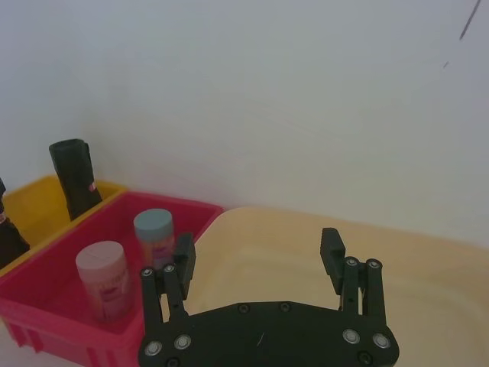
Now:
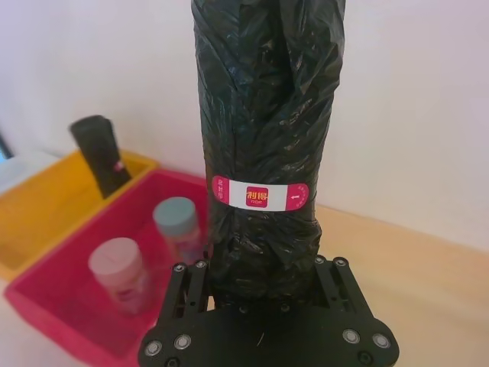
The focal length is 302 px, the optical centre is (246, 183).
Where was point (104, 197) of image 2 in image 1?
[73, 218]
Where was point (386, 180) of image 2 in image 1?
[328, 183]
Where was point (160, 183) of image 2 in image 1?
[130, 205]
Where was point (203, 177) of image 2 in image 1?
[173, 196]
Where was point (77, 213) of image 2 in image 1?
[37, 241]
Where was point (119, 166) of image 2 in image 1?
[93, 187]
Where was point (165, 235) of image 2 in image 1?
[144, 240]
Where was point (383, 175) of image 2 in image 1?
[326, 179]
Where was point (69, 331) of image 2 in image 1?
[61, 319]
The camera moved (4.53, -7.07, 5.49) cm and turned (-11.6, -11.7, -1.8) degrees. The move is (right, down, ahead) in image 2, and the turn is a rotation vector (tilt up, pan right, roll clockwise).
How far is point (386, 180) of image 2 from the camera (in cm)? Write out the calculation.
Match in image 1: (328, 183)
Lens distortion: small
With the camera's turn undone = (328, 183) rotated by (11.6, 11.7, 1.8) degrees = (403, 122)
Shift in y = 122 - 180 = -58 px
Pixels from centre = 122 - 183 = -61 px
Depth = (focal length · move down - pixels from centre · move ahead) / shift = (302 · (-7.07) - (-61) · 5.49) / (-58) = (-2135.14 - (-334.89)) / (-58) = -1800.25 / (-58) = 31.0 cm
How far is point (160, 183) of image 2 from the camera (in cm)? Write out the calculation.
Match in image 1: (130, 205)
Lens distortion: small
With the camera's turn undone = (130, 205) rotated by (11.6, 11.7, 1.8) degrees = (196, 141)
Shift in y = 141 - 183 = -42 px
Pixels from centre = 141 - 183 = -42 px
Depth = (focal length · move down - pixels from centre · move ahead) / shift = (302 · (-7.07) - (-42) · 5.49) / (-42) = (-2135.14 - (-230.58)) / (-42) = -1904.56 / (-42) = 45.3 cm
